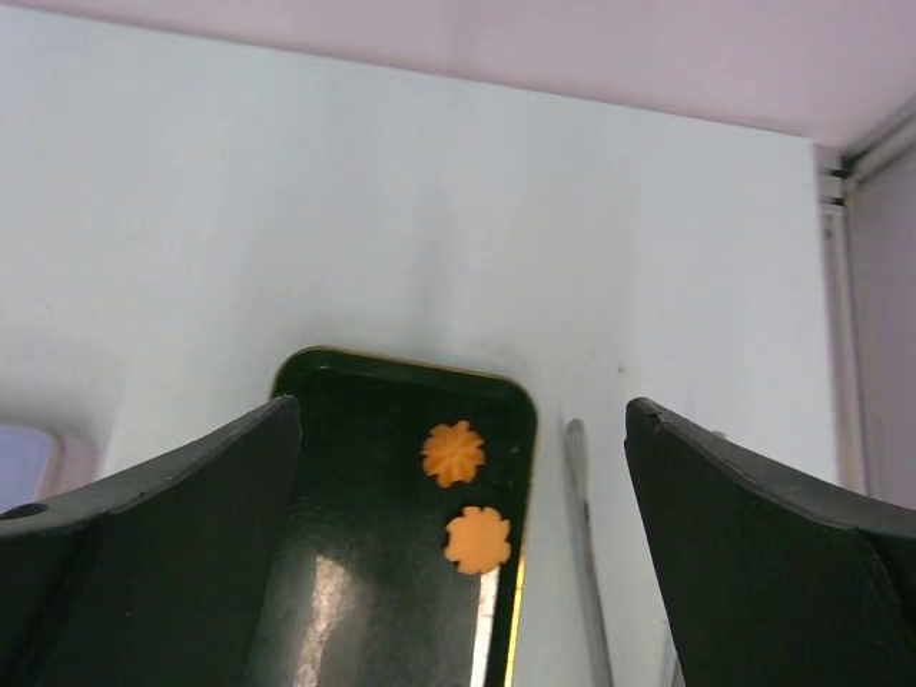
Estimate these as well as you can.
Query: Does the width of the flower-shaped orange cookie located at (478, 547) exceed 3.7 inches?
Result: no
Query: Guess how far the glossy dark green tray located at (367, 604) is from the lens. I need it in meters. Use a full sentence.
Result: The glossy dark green tray located at (367, 604) is at a depth of 0.358 meters.
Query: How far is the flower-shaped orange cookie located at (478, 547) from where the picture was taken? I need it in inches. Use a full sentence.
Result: Looking through the camera, the flower-shaped orange cookie located at (478, 547) is about 14.2 inches away.
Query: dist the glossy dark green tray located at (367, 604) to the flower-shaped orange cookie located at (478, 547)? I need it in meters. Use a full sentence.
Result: A string stretched from the glossy dark green tray located at (367, 604) to the flower-shaped orange cookie located at (478, 547) would measure 0.081 meters.
